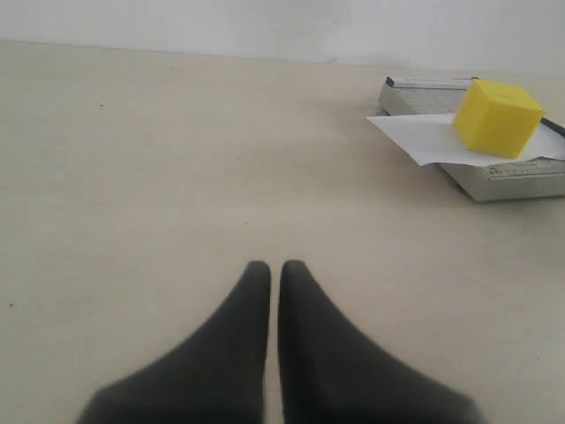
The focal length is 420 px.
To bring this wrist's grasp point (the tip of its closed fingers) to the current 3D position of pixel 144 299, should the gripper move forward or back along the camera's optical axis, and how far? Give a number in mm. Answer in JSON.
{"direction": "forward", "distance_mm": 178}

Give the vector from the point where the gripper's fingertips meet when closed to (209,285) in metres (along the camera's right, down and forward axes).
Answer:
(-0.050, 0.041, 0.197)

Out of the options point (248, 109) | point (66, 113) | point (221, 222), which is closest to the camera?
point (221, 222)

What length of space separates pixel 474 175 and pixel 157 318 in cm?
35.4

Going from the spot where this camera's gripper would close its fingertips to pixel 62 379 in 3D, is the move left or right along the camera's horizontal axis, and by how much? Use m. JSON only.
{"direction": "left", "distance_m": 0.124}

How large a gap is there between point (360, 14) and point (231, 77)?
241mm

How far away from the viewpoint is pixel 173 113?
505 millimetres

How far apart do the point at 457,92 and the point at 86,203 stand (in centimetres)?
51.6

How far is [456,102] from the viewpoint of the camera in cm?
58.8

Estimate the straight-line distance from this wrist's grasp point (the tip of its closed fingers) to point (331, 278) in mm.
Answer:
233

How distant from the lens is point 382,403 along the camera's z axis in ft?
0.169

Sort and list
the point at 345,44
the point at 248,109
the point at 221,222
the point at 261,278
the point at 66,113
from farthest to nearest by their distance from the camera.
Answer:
the point at 345,44 → the point at 248,109 → the point at 66,113 → the point at 221,222 → the point at 261,278

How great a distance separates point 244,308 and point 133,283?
244mm

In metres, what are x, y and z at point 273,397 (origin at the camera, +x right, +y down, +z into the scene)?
(-0.002, 0.125, 0.262)

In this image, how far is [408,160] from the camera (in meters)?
0.515

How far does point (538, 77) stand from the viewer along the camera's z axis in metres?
0.866

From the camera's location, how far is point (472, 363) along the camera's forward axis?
1.014 ft

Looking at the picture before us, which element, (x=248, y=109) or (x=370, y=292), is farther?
(x=248, y=109)

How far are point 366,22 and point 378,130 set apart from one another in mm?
236

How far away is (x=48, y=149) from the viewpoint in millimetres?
414

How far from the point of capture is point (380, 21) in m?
0.702

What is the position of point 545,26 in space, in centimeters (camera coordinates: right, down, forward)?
(50.4, -31.2, 80.4)

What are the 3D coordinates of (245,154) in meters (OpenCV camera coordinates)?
(-0.033, -0.043, 0.466)

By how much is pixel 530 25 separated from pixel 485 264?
2.015ft

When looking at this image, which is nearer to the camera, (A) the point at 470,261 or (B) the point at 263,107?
(A) the point at 470,261

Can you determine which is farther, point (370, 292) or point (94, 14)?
point (94, 14)

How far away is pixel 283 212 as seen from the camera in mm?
399
